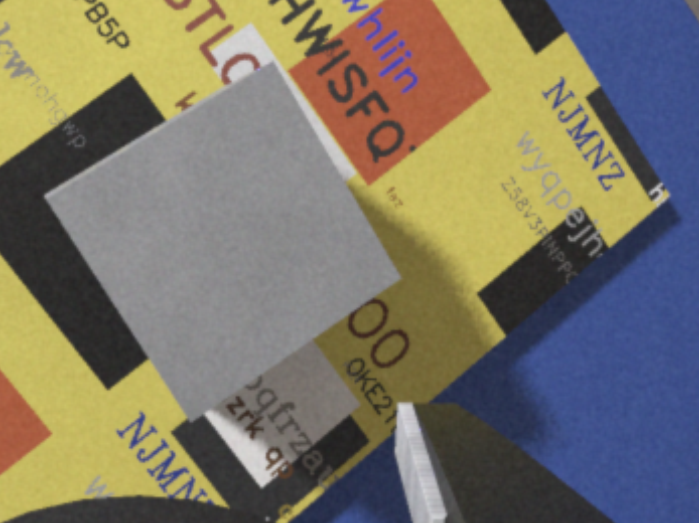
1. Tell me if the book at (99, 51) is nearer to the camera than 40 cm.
Yes.
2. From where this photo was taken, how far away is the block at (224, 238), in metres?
That's 0.190 m.
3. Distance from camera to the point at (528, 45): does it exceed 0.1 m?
Yes.
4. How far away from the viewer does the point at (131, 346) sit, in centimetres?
The point at (131, 346) sits about 23.9 cm away.
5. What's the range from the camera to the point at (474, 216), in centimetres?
The camera is 26.7 cm from the point at (474, 216).
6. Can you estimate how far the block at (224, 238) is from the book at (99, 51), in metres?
Approximately 0.073 m.
